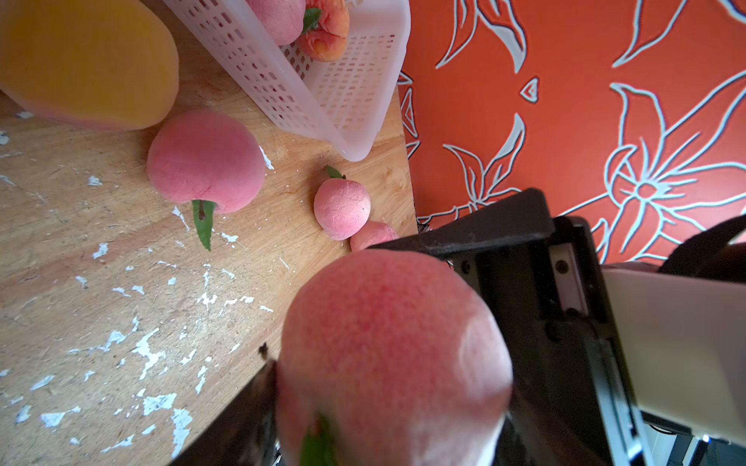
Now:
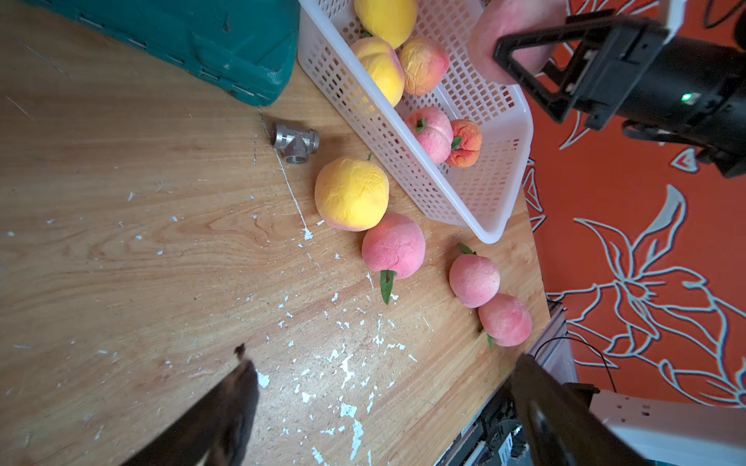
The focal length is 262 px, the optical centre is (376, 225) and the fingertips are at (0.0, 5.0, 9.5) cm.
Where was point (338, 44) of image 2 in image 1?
out of view
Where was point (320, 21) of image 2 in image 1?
out of view
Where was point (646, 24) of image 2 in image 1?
out of view
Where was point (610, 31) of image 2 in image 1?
out of view
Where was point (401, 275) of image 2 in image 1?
[226, 207]
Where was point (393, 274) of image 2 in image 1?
[211, 206]
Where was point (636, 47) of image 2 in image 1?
out of view
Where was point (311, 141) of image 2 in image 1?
out of view
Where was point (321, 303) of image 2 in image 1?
[64, 264]
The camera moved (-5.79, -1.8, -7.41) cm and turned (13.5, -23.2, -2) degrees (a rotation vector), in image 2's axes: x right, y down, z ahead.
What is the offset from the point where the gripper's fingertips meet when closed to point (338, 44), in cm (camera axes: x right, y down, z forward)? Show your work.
Same point in image 1: out of view, so can't triangulate
Depth by eye ≈ 21.6 cm
Right of the camera ≈ -3.2 cm
Down from the camera ≈ -14.0 cm
Offset = (right, down, depth) − fingertips = (-3.2, -14.0, 21.6) − (0.0, 5.0, 9.5) = (-3.2, -19.0, 12.1) cm
Between the fingers? no
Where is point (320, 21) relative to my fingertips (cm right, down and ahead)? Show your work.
Same point in image 1: out of view, so can't triangulate
Depth by eye ≈ 21.0 cm
Right of the camera ≈ -4.5 cm
Down from the camera ≈ -15.3 cm
Offset = (right, down, depth) − fingertips = (-4.5, -15.3, 21.0) − (0.0, 5.0, 9.5) = (-4.5, -20.3, 11.5) cm
Between the fingers? no
